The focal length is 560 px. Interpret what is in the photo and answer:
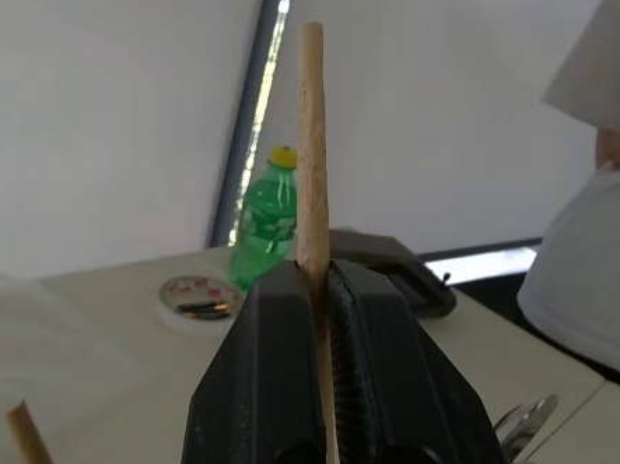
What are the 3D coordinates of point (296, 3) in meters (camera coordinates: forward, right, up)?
(0.848, -0.023, 0.348)

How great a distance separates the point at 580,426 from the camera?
54.2cm

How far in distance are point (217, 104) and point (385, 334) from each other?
821mm

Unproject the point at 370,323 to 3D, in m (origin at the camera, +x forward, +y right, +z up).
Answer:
(0.074, 0.008, -0.012)

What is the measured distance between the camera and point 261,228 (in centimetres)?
57.9

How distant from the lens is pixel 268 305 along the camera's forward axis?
0.075 metres

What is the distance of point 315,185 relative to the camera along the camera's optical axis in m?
0.106

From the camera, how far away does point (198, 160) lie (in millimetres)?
871

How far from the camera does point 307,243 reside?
10.1 cm

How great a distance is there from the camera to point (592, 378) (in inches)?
26.25

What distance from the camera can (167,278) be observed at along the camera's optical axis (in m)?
0.581

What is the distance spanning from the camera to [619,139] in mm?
810

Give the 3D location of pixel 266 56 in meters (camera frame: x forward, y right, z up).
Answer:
(0.868, -0.069, 0.275)
